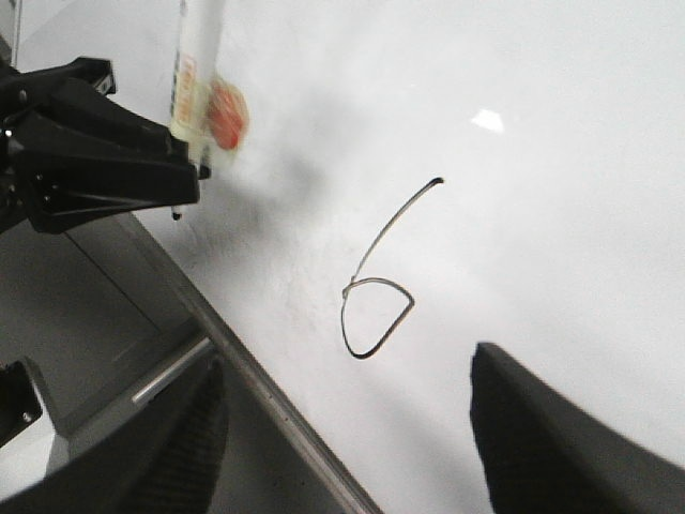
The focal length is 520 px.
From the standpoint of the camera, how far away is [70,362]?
53.80 inches

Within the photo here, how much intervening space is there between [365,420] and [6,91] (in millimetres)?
224

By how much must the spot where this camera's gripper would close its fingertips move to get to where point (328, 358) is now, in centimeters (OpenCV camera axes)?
(-1.1, 3.3, 18.3)

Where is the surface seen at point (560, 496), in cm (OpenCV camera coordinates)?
(3.0, 3.5, 7.4)

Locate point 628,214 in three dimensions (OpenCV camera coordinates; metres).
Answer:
(0.095, -0.010, 0.178)

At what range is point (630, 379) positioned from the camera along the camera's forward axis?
180 millimetres

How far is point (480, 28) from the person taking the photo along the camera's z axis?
21.7 cm

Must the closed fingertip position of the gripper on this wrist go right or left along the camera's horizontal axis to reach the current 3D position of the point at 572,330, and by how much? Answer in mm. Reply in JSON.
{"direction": "right", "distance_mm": 82}

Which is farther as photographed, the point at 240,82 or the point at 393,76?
the point at 240,82

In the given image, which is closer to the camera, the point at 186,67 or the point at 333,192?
the point at 186,67

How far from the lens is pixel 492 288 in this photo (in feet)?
0.716

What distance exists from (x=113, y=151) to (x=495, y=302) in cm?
17.7

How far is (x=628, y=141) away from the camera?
17.6 centimetres

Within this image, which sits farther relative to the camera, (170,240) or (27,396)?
(27,396)

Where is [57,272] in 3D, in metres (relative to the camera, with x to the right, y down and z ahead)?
(-0.673, 0.062, 1.229)

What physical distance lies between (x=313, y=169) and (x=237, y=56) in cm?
11.9

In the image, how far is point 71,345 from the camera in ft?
4.408

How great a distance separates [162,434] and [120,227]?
470mm

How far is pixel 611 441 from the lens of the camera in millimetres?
76

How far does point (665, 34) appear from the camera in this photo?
0.167 meters

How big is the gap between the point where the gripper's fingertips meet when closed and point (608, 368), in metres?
0.115

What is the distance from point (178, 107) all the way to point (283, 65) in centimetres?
11.2

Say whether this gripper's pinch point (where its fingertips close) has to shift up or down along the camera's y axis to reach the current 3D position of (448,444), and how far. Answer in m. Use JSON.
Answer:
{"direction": "down", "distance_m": 0.059}

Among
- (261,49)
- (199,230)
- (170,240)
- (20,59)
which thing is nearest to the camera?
(261,49)

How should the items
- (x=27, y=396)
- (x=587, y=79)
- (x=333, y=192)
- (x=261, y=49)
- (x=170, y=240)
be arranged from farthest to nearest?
(x=27, y=396), (x=170, y=240), (x=261, y=49), (x=333, y=192), (x=587, y=79)

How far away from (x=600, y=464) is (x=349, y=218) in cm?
21.9

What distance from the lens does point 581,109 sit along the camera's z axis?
0.187 metres
